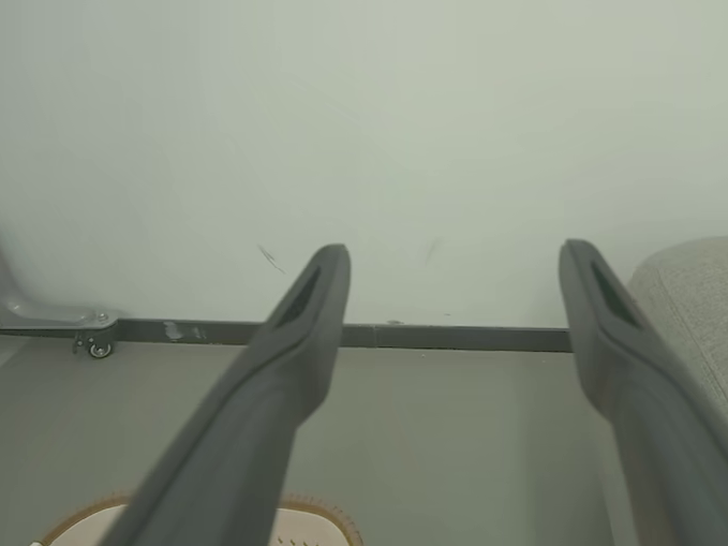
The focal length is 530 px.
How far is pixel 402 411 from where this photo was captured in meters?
0.826

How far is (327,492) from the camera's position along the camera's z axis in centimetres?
71.7

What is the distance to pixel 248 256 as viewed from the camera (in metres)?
0.927

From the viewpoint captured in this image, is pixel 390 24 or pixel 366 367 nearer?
pixel 390 24

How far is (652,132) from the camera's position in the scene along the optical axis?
0.675 metres

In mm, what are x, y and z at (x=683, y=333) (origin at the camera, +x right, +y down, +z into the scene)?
(249, 46, 384)

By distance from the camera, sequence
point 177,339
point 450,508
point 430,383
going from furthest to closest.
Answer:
1. point 177,339
2. point 430,383
3. point 450,508

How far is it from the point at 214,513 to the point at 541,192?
2.487ft

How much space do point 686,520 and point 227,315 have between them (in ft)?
3.239

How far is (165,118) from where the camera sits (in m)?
0.832

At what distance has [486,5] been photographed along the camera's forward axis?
0.651m

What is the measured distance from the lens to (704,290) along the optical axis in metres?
0.400

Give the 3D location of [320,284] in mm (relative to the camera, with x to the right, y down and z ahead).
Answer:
(-8, 2, 102)

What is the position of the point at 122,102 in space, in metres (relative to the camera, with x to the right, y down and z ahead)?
(-0.354, -0.254, 0.836)

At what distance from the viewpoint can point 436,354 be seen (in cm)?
93.3

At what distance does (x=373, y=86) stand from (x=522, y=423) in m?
0.536

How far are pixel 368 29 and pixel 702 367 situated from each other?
1.880 feet

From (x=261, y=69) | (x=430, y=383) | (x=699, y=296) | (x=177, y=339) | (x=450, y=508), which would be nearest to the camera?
(x=699, y=296)

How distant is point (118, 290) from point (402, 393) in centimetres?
55.7

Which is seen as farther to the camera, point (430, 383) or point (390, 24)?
point (430, 383)

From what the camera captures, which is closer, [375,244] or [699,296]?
[699,296]

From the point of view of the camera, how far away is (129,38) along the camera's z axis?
78.5 cm

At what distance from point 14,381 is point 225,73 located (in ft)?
2.170
